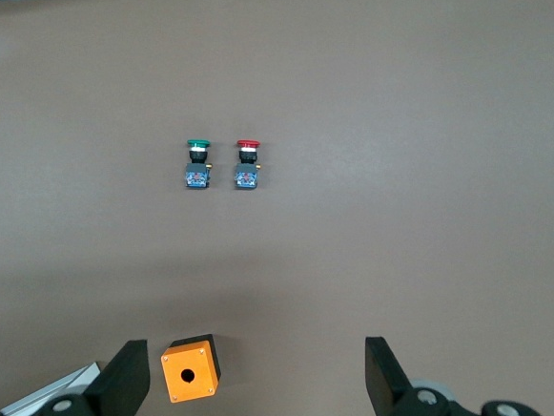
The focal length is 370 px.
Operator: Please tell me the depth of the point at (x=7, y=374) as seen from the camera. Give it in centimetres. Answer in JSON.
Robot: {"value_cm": 65.3}
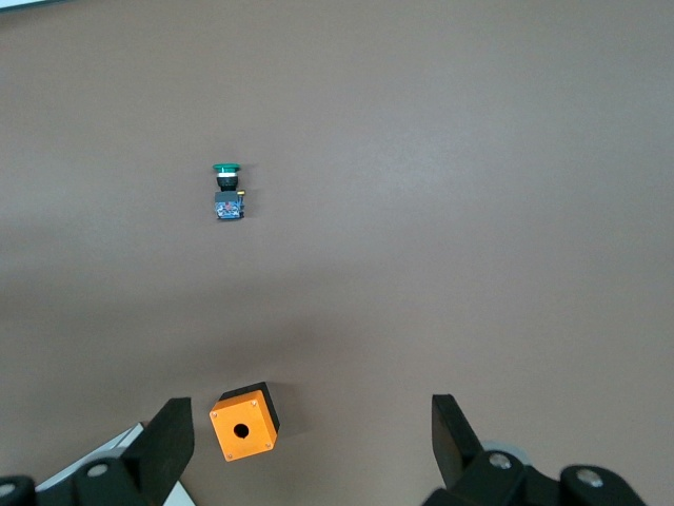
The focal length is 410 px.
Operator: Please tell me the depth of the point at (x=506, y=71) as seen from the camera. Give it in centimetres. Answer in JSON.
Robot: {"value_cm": 57.1}
